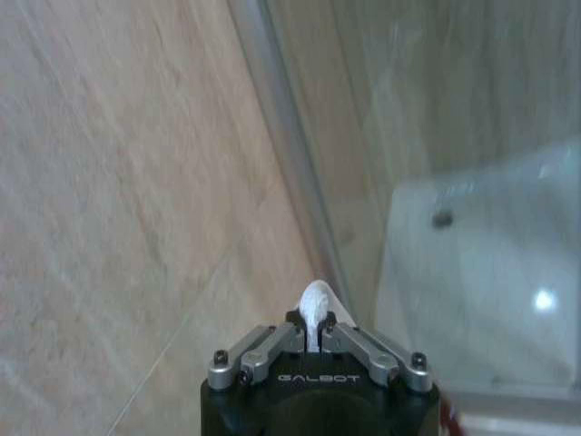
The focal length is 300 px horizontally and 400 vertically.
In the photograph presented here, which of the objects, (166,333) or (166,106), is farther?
(166,106)

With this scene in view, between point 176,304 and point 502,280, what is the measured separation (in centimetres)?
45.3

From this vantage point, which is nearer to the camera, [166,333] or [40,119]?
[40,119]

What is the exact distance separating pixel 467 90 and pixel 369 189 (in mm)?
167

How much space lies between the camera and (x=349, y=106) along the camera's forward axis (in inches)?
17.27

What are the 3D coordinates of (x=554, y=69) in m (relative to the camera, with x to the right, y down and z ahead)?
(0.316, -0.138, 0.364)

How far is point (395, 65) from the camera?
38.8cm

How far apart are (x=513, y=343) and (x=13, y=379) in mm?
585

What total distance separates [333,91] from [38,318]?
378 millimetres

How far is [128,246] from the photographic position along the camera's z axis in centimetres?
22.0

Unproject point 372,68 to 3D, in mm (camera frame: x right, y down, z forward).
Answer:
(104, -155, 403)

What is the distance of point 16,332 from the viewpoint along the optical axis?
0.157 metres

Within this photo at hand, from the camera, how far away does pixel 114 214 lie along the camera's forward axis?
0.216 m

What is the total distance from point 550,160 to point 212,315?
0.430 meters

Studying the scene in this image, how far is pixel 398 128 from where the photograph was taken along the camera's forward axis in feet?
1.412

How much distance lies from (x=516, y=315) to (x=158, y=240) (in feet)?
1.637

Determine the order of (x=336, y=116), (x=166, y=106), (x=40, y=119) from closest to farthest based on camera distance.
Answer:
(x=40, y=119) → (x=166, y=106) → (x=336, y=116)

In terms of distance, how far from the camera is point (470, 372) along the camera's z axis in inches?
20.14

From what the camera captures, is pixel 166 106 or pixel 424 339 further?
pixel 424 339

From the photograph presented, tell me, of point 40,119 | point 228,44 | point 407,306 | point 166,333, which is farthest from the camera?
point 407,306

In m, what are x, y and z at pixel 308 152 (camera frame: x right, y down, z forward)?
(0.017, -0.073, 0.423)

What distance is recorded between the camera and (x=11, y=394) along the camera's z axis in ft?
0.501

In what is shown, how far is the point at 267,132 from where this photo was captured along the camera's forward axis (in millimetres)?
433
